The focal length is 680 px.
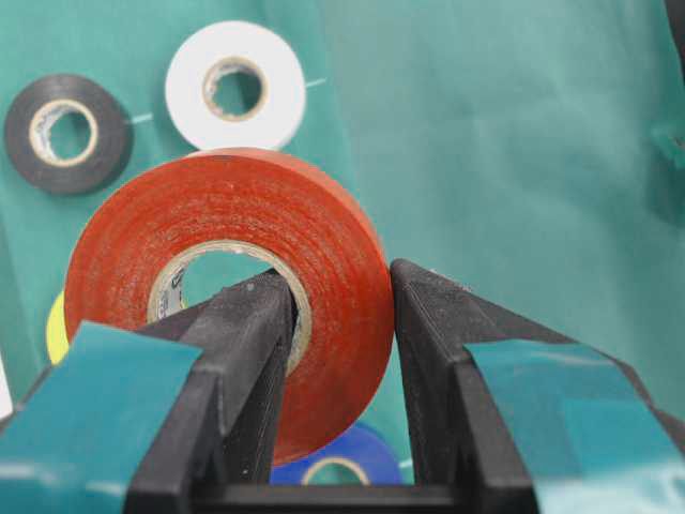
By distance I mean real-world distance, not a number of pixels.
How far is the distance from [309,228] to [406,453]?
0.983 feet

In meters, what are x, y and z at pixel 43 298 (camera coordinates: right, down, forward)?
(-0.168, 0.027, 0.397)

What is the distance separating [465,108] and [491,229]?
0.245 feet

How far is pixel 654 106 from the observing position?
412 millimetres

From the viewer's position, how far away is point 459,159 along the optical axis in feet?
1.344

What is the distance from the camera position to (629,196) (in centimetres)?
41.0

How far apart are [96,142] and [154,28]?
0.080 meters

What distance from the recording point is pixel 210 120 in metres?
0.382

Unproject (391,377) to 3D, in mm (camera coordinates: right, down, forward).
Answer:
(35, 73, 400)

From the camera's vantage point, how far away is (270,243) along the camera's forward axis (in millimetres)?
128

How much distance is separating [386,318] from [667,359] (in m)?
0.051

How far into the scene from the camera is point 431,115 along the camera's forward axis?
41.0 cm

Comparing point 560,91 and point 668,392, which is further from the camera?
point 560,91

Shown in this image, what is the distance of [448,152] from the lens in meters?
0.410

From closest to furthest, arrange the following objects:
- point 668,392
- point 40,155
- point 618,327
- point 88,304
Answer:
point 668,392
point 618,327
point 88,304
point 40,155

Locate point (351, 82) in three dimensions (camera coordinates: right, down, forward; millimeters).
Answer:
(12, -101, 407)

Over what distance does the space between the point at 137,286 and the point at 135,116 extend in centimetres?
29.4

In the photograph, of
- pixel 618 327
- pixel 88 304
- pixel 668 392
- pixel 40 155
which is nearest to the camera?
pixel 668 392

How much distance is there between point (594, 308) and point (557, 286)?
26 millimetres

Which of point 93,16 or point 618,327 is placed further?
point 93,16

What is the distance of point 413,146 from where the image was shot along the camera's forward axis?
0.408 meters

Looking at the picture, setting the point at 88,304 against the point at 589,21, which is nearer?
the point at 88,304

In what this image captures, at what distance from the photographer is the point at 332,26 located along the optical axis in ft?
1.337
